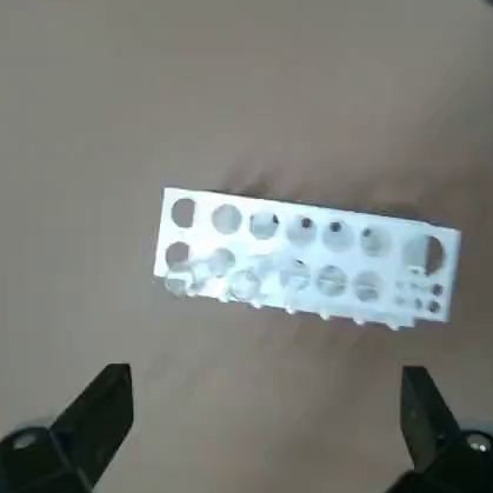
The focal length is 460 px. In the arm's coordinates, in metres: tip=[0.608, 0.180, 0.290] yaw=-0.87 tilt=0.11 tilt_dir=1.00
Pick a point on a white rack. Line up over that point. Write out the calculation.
White rack: pixel (310, 259)
Spot straight below the gripper: (295, 285)
Offset right in the picture ~ 0.011 m
Offset up in the picture ~ 0.021 m
Picture right, in the arm's axes = (cos(yaw), sin(yaw)) = (cos(-0.87), sin(-0.87)) = (0.645, -0.764)
Picture up, in the arm's axes = (-sin(yaw), cos(yaw)) = (0.764, 0.645)
Move = offset right * picture right + offset up * picture up = 0.011 * (0.645, -0.764) + 0.021 * (0.764, 0.645) = (0.023, 0.005) m
Target = tip + move = (0.608, 0.180) + (0.023, 0.005) = (0.631, 0.185) m
Length of the move = sqrt(0.023**2 + 0.005**2) = 0.024 m
Lined up before moving (within 0.02 m)? 0.024 >= 0.02, so no
